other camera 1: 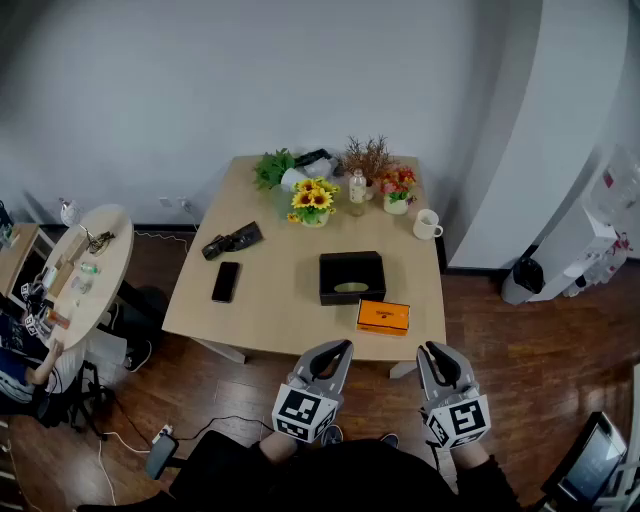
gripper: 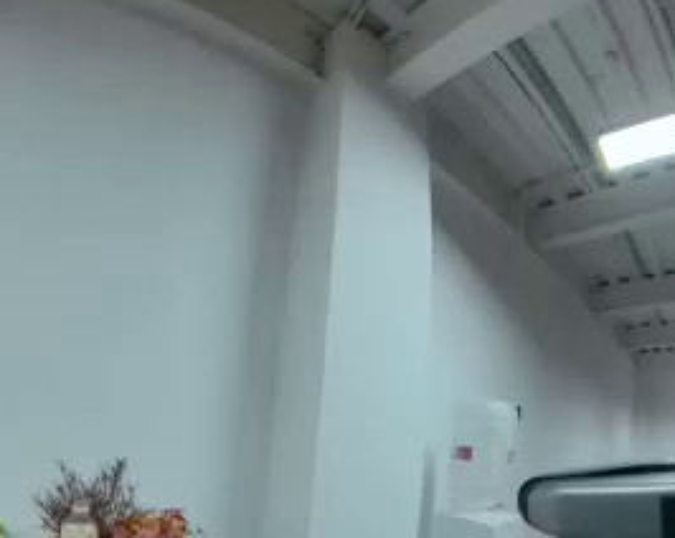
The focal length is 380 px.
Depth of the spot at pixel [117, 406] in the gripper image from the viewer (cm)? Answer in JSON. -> {"estimate_cm": 90}
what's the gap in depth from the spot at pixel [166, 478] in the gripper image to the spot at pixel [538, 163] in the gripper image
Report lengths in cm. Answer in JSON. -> {"estimate_cm": 169}
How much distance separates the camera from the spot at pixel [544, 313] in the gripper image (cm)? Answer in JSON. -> {"estimate_cm": 305}
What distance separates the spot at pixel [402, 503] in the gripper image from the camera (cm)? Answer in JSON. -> {"estimate_cm": 115}
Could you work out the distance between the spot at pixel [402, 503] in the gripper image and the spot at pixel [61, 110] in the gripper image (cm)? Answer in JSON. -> {"estimate_cm": 171}
